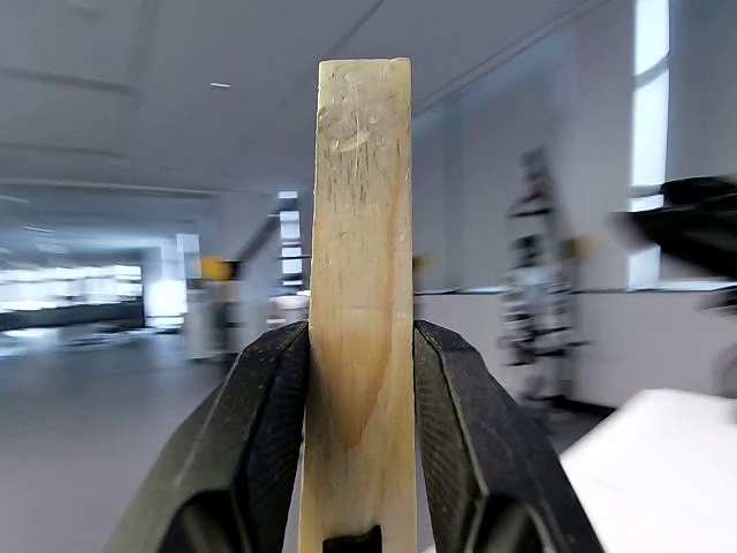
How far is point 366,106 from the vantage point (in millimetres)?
107

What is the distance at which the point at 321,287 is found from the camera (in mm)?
95

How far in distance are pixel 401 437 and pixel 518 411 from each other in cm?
3.5

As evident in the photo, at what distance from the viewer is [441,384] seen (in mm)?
69

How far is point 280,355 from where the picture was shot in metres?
0.08

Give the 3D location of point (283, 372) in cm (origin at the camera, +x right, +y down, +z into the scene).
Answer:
(-1.8, 1.5, 7.4)

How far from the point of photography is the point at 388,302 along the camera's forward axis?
9.5 centimetres

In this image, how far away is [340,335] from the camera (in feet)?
0.30

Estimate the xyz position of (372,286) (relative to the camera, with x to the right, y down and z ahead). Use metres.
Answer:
(0.001, -0.004, 0.096)

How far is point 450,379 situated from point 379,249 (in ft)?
0.15

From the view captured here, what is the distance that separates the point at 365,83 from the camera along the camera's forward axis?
0.356 ft

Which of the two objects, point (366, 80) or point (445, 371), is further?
point (366, 80)

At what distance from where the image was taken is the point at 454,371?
70 millimetres

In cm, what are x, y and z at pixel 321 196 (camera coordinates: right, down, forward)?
(-1.4, -3.1, 10.2)

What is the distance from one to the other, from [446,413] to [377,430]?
3.0 cm

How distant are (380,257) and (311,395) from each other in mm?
41

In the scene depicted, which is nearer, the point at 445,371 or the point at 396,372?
the point at 445,371

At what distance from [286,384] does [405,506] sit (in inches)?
1.69

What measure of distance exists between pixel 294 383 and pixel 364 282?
33 mm

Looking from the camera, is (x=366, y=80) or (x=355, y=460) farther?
(x=366, y=80)

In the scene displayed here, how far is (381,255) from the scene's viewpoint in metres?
0.10
